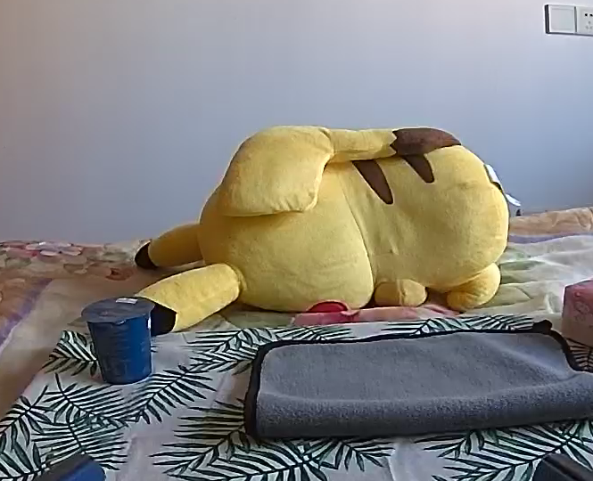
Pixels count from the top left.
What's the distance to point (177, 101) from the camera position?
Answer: 1.81 metres.
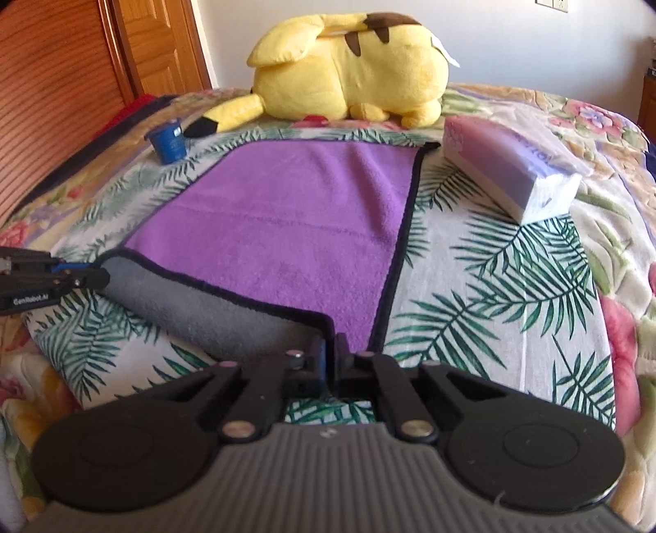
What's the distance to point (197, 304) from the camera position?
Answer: 0.21 metres.
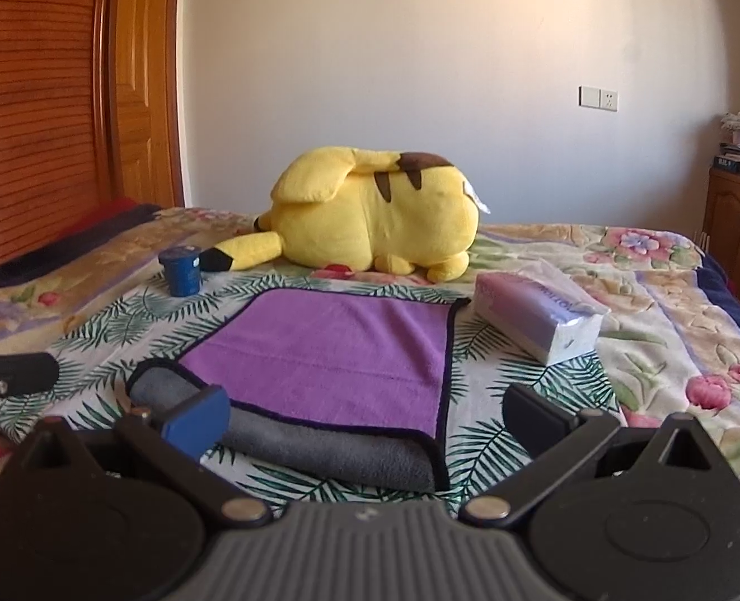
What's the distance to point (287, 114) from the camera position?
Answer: 1.71 metres.
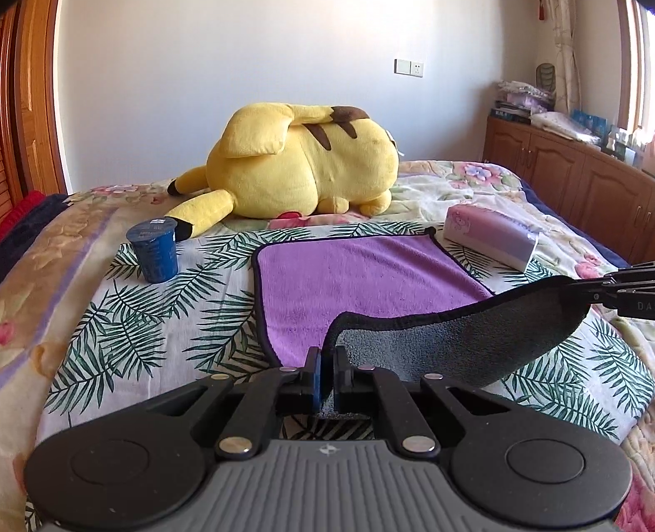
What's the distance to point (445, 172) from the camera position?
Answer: 0.91 metres.
